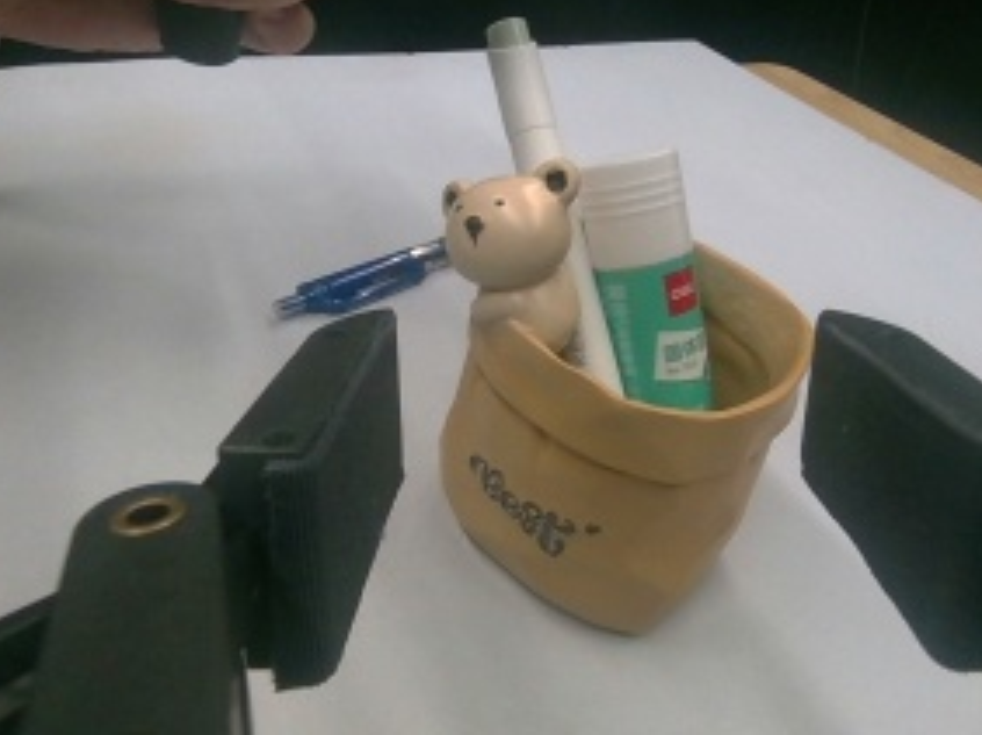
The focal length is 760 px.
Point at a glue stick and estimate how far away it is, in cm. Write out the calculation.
Position in the image: (649, 273)
Edge pixels: (597, 295), (693, 279)
Span in the image = sqrt((693 - 597)^2 + (295 - 279)^2) = 97 px
Physical span: about 2.3 cm
Depth = focal length * physical span / span in the image = 760 * 2.3 / 97 = 18.0 cm
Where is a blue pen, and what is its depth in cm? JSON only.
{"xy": [360, 276], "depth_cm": 28.9}
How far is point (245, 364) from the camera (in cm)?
25.7
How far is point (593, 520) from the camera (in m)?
0.17
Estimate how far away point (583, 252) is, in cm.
18.2
